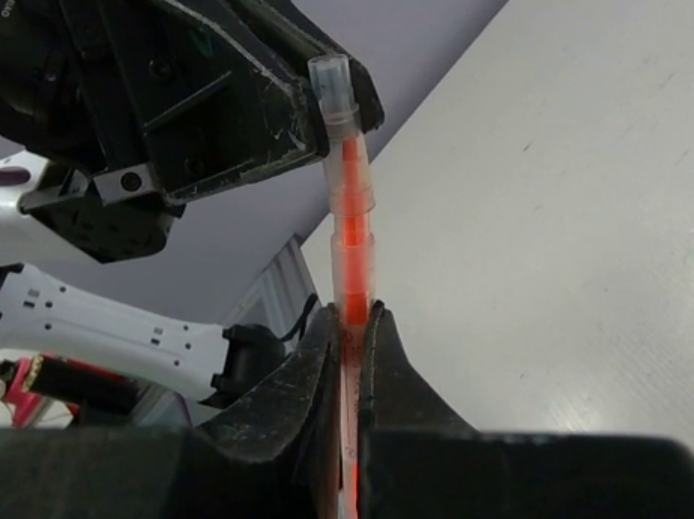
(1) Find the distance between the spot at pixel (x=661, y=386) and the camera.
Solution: About 40 cm
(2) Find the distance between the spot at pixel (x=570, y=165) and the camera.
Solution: About 54 cm
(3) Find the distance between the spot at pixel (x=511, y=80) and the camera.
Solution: About 66 cm
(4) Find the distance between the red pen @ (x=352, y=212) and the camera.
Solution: About 13 cm
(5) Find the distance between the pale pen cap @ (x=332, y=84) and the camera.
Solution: About 12 cm
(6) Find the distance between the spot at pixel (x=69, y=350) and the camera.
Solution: About 50 cm
